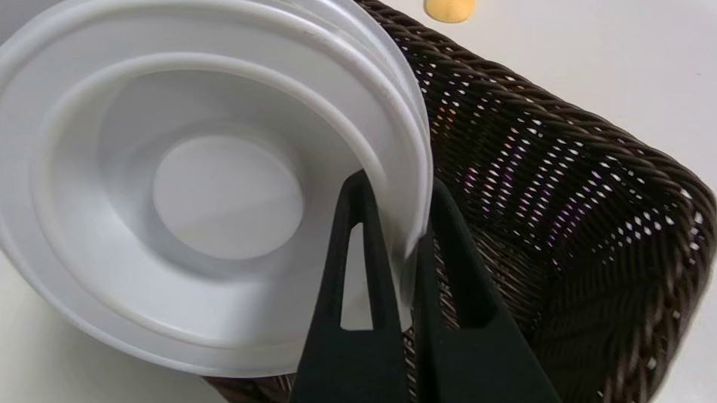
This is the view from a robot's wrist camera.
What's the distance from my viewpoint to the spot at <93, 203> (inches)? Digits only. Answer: 5.5
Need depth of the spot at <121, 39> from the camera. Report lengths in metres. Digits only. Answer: 0.099
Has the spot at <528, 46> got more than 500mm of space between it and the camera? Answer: No.
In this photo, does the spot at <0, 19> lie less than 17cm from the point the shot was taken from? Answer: No.
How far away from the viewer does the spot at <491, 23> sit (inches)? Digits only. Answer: 17.0
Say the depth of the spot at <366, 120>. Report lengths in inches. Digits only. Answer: 4.3
